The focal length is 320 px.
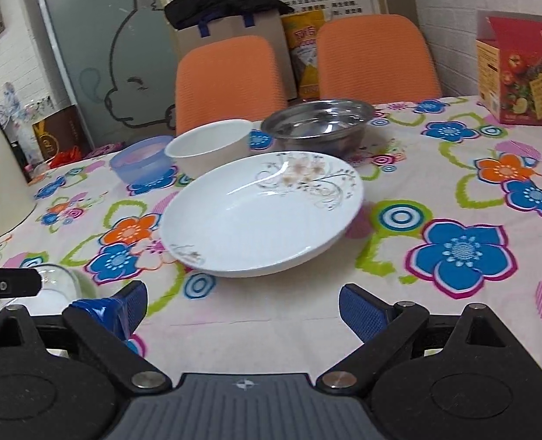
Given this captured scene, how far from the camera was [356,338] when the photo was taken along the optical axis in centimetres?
18.4

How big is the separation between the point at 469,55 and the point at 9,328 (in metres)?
1.141

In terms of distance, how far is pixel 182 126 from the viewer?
3.294 feet

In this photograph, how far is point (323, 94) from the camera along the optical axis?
35.78 inches

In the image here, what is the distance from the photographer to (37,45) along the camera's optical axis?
4.351ft

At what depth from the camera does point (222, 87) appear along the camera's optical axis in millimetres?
940

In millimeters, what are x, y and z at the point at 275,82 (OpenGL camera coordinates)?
(17, 397, -888)

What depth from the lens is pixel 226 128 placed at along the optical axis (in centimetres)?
44.3

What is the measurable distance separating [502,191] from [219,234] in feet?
0.922

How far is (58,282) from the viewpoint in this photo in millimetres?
240

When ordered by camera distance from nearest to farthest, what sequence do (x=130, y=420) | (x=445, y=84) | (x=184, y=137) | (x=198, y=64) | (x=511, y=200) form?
(x=130, y=420) → (x=511, y=200) → (x=184, y=137) → (x=198, y=64) → (x=445, y=84)

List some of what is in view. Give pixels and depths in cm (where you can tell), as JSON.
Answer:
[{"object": "red carton", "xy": [539, 74]}, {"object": "gold-rimmed plate", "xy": [46, 292]}, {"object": "white bowl", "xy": [210, 146]}, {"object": "white floral plate", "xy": [262, 214], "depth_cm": 31.6}, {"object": "blue bowl", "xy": [140, 161]}, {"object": "steel bowl", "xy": [317, 124]}]

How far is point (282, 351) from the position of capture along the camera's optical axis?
188mm

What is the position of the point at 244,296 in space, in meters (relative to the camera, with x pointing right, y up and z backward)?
(-0.019, -0.056, -0.233)

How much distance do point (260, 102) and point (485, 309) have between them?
3.015 feet

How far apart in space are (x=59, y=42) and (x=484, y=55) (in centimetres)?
193.4

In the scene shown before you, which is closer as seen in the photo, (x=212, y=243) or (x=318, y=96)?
(x=212, y=243)

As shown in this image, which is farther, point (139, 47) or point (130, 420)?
point (139, 47)
